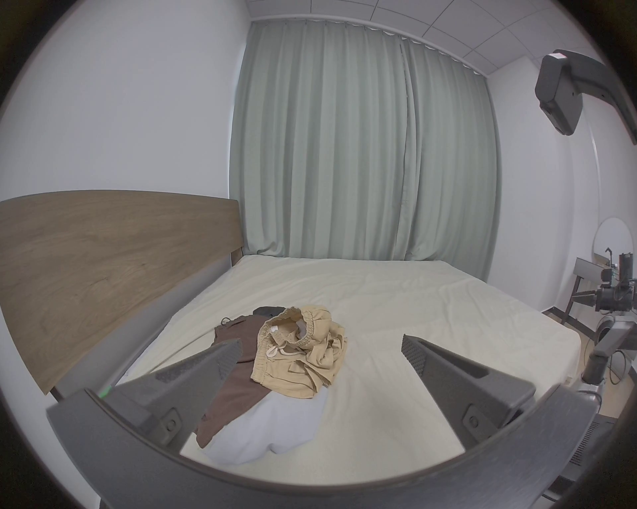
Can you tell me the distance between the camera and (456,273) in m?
1.208

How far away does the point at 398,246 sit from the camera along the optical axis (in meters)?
1.505

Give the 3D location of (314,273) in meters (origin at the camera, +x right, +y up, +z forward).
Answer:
(-0.027, -0.120, 1.115)

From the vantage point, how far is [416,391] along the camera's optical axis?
33.0cm

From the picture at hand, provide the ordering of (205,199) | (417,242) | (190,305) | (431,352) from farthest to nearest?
(417,242)
(205,199)
(190,305)
(431,352)

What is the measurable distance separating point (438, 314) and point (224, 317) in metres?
0.877

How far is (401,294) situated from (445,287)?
0.365m

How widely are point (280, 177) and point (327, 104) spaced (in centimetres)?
74.5

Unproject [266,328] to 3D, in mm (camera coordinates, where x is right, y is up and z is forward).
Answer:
(-152, -214, 469)

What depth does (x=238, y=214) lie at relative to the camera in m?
1.304

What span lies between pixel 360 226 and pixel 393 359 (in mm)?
1173

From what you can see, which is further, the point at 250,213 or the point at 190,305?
the point at 250,213

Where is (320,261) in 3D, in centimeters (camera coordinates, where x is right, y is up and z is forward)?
(1.5, -5.0, 138.7)

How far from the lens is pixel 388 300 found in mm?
799

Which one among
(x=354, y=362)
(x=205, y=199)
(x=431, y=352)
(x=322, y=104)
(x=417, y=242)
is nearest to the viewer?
(x=431, y=352)

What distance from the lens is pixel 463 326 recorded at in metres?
0.548

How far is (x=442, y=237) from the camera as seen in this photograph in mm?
1475

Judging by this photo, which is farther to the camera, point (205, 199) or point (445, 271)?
point (445, 271)

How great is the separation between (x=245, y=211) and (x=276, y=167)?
42.8cm

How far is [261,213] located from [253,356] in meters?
1.169

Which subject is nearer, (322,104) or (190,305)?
(190,305)

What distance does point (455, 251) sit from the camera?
155.4 cm

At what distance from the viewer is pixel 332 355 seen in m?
0.400
